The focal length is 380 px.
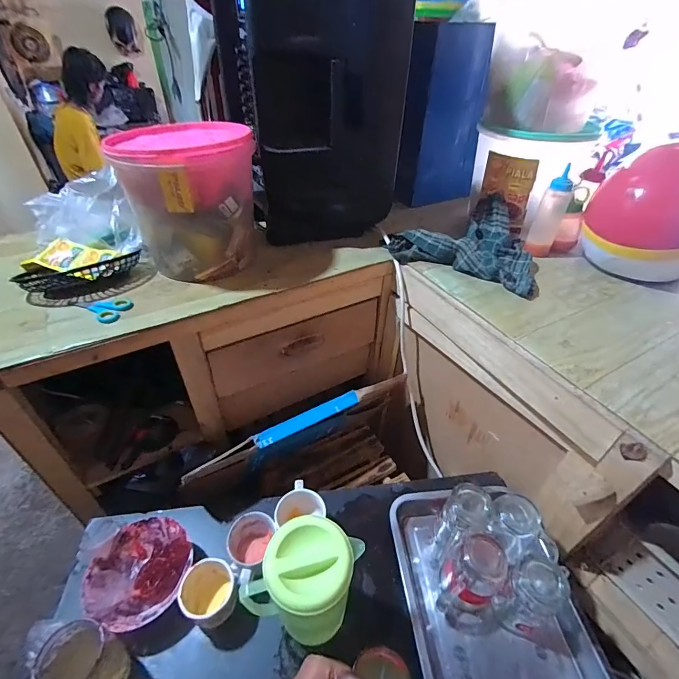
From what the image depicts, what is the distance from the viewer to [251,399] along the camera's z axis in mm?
865

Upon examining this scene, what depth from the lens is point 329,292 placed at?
0.802 metres

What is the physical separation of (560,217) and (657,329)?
307 millimetres

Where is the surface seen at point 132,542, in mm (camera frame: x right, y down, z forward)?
(-348, 341, 631)

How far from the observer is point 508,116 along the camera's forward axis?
0.820m

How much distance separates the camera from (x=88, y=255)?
2.463 feet

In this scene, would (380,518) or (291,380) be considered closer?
(380,518)

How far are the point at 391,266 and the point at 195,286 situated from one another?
1.412 ft

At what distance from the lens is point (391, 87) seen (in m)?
0.724

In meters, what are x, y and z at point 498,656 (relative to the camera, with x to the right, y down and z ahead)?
(0.234, 0.468, 0.553)

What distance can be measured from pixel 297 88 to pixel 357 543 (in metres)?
0.752

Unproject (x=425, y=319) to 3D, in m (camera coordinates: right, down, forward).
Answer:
(0.189, -0.043, 0.825)

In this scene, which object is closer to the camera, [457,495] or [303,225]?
[457,495]

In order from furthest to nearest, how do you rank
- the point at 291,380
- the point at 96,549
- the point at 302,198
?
the point at 291,380 > the point at 302,198 > the point at 96,549

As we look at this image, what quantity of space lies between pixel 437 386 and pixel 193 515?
0.575 m

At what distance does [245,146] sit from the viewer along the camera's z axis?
2.294 feet

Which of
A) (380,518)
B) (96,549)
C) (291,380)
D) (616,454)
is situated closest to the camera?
(616,454)

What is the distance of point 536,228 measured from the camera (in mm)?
866

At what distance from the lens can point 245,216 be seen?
2.436ft

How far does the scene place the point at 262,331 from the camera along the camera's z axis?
77.9cm

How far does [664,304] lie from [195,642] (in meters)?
1.007

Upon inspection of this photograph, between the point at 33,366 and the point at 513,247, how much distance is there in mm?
952

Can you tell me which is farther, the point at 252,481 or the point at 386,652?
the point at 252,481
